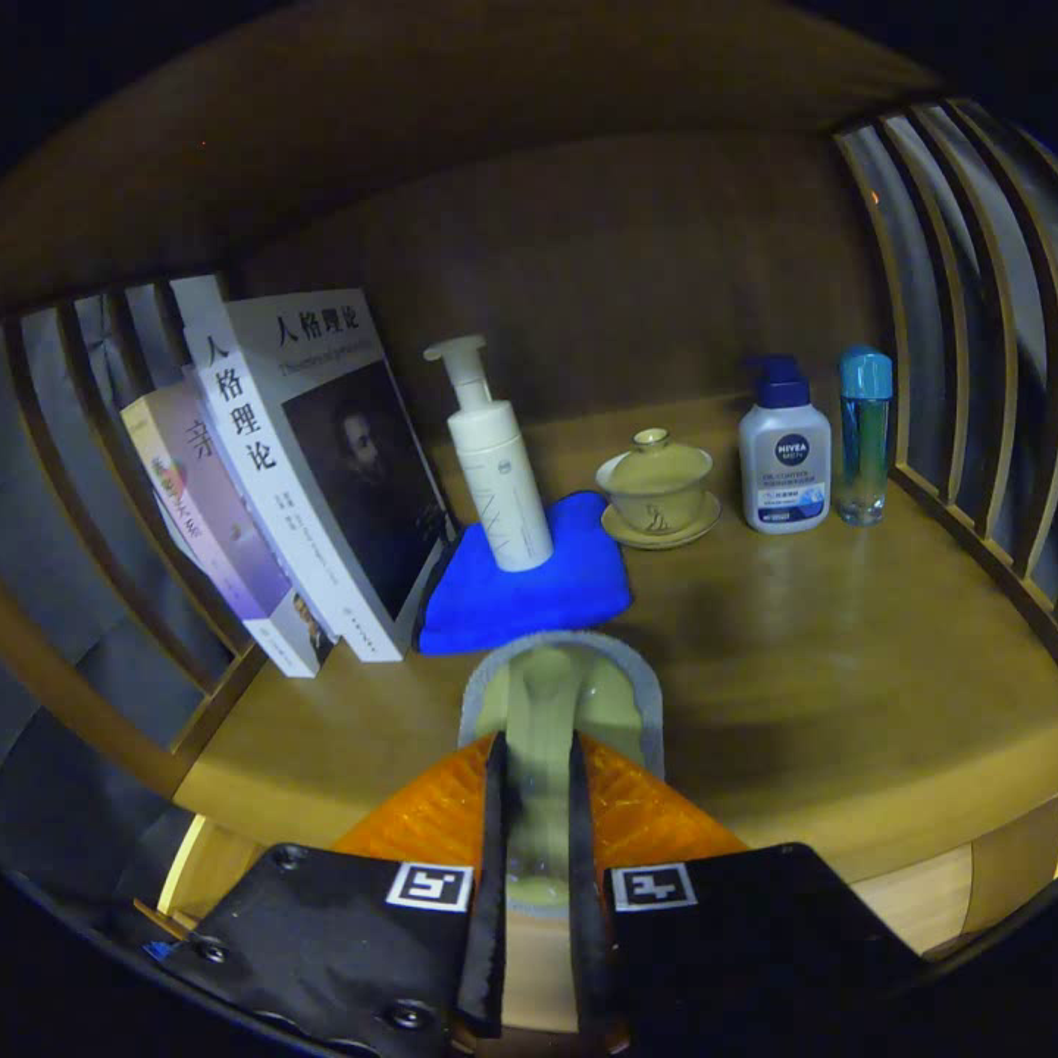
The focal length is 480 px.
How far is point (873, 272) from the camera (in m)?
0.244
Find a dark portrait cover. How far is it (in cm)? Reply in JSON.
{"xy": [329, 457], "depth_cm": 26.2}
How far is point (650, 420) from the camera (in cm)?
37.0
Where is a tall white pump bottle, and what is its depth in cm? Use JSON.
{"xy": [498, 462], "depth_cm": 30.0}
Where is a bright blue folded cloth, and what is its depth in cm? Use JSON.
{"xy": [529, 589], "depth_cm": 29.9}
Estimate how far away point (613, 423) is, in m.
0.376
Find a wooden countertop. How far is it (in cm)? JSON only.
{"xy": [844, 675], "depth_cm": 20.3}
